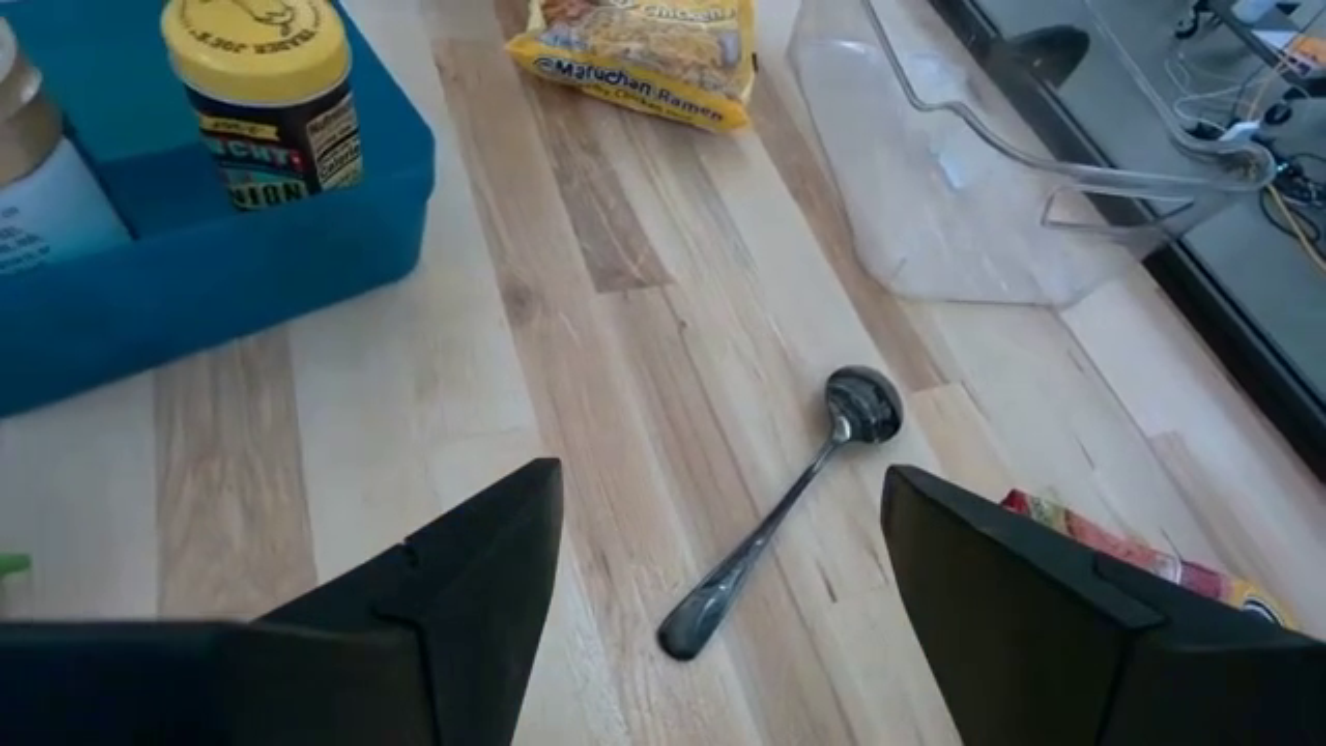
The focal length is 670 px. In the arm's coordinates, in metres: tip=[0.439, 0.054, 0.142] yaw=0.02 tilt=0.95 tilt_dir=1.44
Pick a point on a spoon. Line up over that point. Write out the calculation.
Spoon: at (777, 508)
Where the gripper would land: (601, 664)
Error right in the image: about 0.069 m
Error up in the image: about 0.062 m
Image right, in the arm's axes = (cos(yaw), sin(yaw)) = (cos(0.02), sin(0.02)) = (1.000, 0.020)
Image up, in the arm's axes = (-sin(yaw), cos(yaw)) = (-0.020, 1.000)
Move = error right * image right + error up * image up = 0.069 * (1.000, 0.020) + 0.062 * (-0.020, 1.000) = (0.068, 0.063) m
New position = tip + move = (0.439, 0.054) + (0.068, 0.063) = (0.507, 0.117) m
Length of the move = sqrt(0.068^2 + 0.063^2) = 0.093 m
Lined up already (within 0.02 m)? 0.093 >= 0.02, so no
